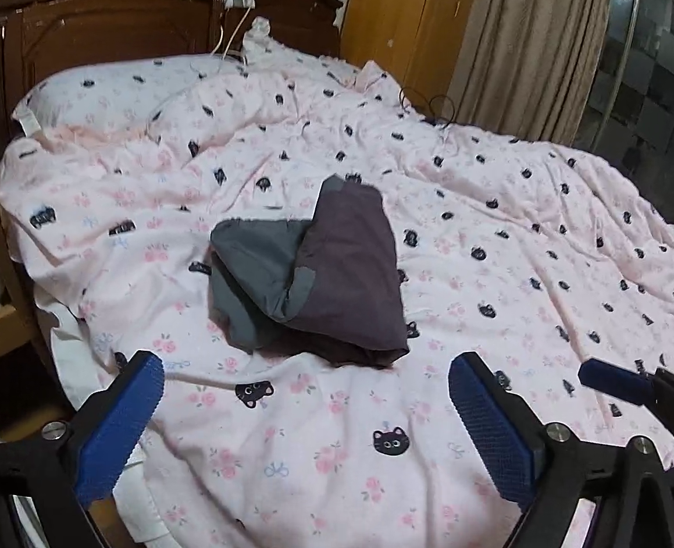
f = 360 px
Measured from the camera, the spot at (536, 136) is 67.5 inches away.
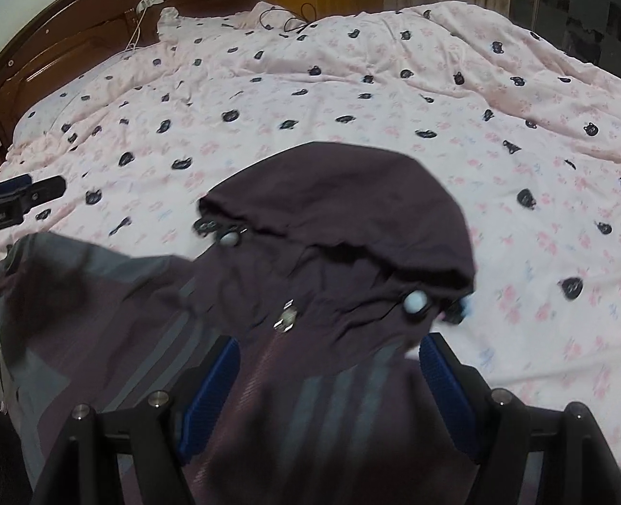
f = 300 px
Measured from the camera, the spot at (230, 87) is 23.2 inches away.
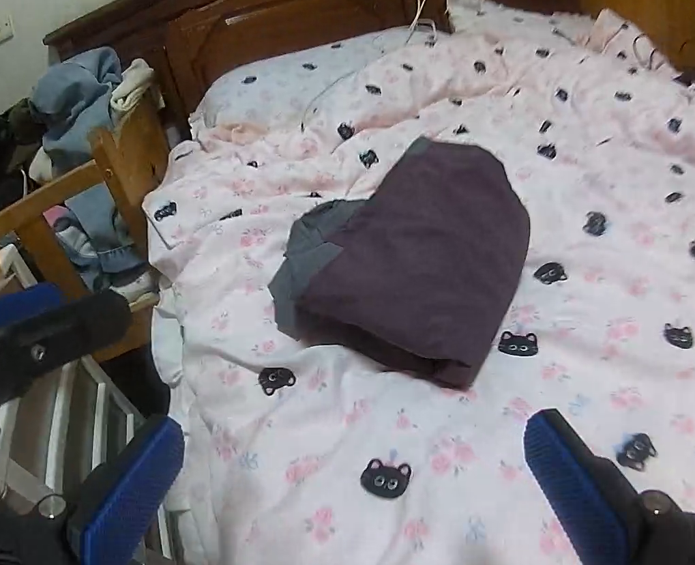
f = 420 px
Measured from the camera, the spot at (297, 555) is 8.1 inches away.
